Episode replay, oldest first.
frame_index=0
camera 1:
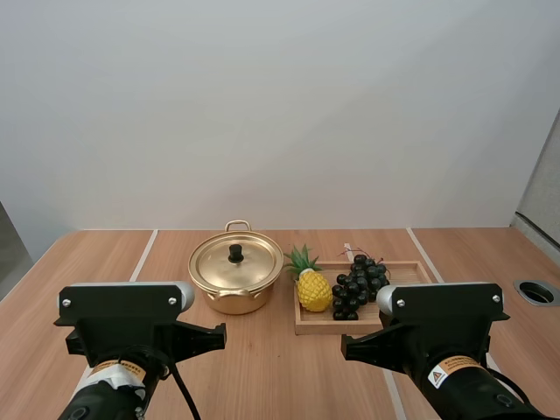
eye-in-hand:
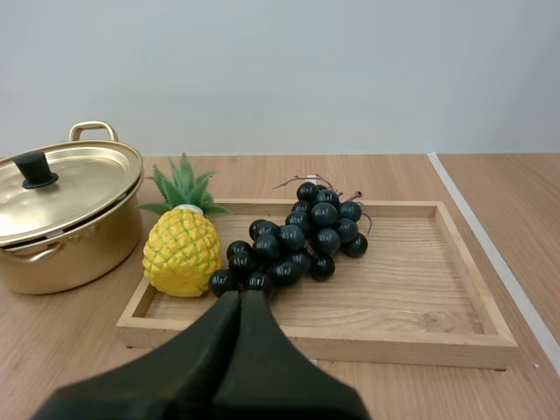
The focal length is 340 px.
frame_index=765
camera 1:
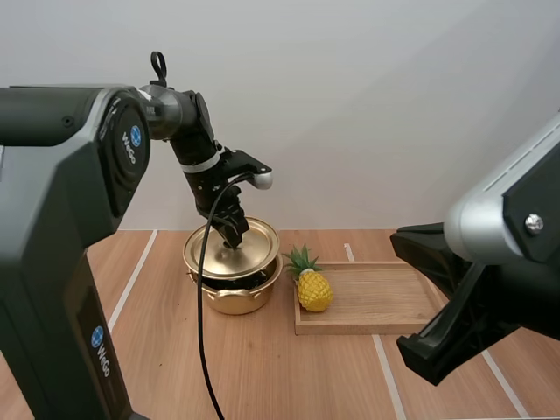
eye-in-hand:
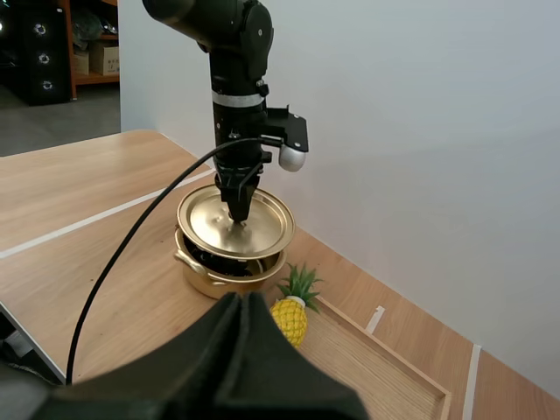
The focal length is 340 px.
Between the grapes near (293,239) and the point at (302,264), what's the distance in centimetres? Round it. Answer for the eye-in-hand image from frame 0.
~2 centimetres
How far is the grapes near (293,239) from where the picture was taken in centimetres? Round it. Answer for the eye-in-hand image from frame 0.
~25 centimetres
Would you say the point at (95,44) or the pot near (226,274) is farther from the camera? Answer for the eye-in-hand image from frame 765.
the point at (95,44)
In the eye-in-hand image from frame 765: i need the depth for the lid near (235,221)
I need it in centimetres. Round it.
~48 centimetres
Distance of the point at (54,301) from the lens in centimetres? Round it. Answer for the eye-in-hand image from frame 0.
~28 centimetres
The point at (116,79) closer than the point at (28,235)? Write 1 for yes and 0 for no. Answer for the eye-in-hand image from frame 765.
0
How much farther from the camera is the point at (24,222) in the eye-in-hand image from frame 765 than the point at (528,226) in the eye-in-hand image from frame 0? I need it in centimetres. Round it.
17 centimetres
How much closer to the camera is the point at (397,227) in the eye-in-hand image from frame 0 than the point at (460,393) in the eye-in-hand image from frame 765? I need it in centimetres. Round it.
16 centimetres
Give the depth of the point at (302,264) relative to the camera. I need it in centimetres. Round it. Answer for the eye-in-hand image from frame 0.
~26 centimetres
